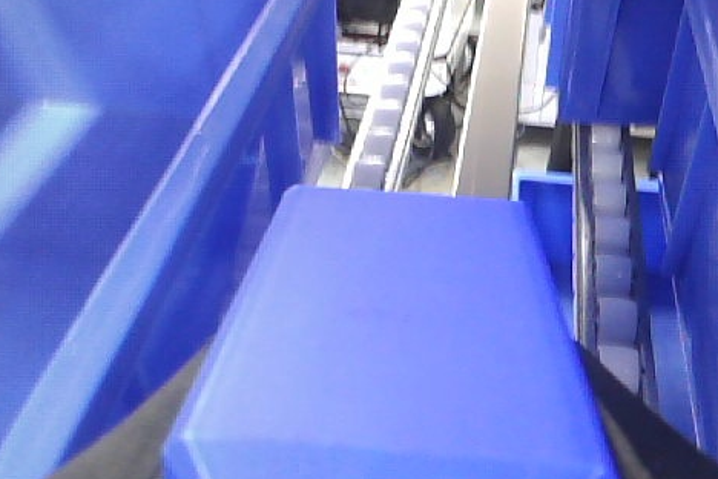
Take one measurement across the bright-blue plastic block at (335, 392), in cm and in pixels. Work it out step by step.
True size ≈ 4.4 cm
Endpoints: (191, 392), (589, 392)
Size in the image = 589 - 191 = 398 px
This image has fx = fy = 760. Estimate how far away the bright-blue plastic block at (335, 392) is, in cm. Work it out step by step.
Distance = focal length · true size / size in the image = 760 · 4.4 / 398 = 8.4 cm
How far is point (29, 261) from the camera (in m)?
0.482
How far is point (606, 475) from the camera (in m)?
0.075
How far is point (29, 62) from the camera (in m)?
0.592
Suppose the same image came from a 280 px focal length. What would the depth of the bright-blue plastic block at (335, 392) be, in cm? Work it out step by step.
Distance = focal length · true size / size in the image = 280 · 4.4 / 398 = 3.1 cm
